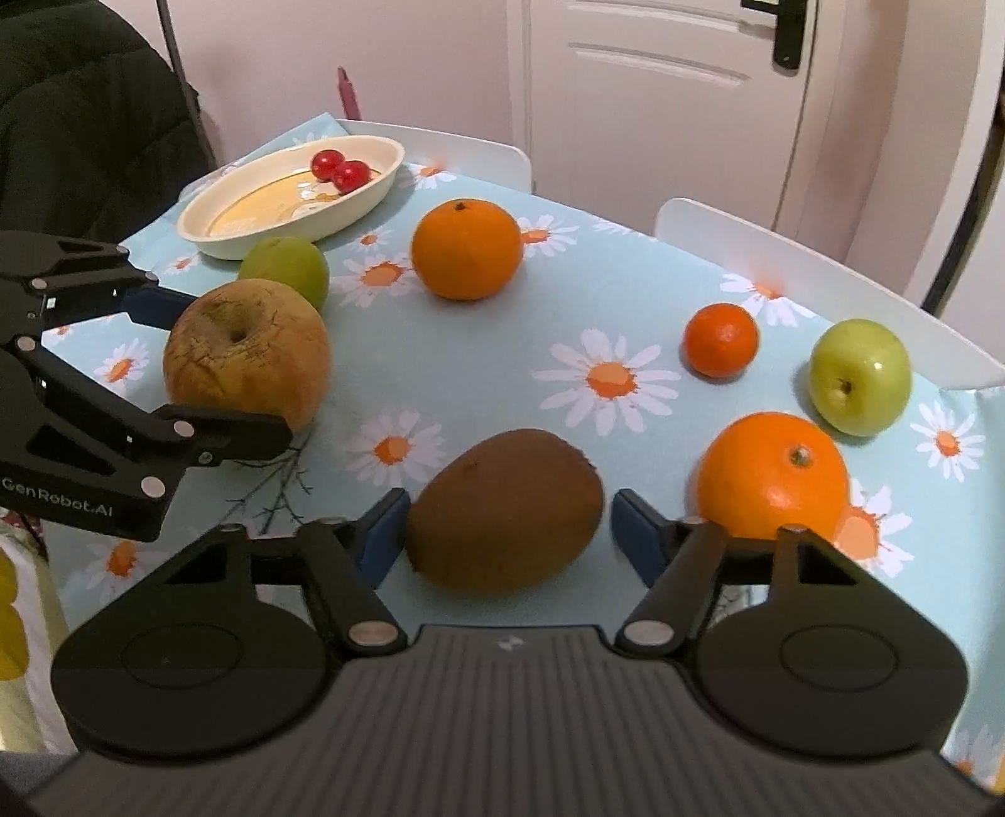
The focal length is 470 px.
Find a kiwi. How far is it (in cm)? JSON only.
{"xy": [514, 509], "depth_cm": 13.1}
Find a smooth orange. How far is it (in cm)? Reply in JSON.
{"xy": [465, 245], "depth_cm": 22.4}
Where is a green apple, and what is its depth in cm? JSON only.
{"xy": [860, 364], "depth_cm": 15.9}
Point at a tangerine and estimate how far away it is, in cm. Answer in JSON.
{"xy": [720, 335], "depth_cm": 19.4}
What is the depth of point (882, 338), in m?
0.16
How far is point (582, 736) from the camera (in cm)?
3.9
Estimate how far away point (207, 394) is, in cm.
14.1
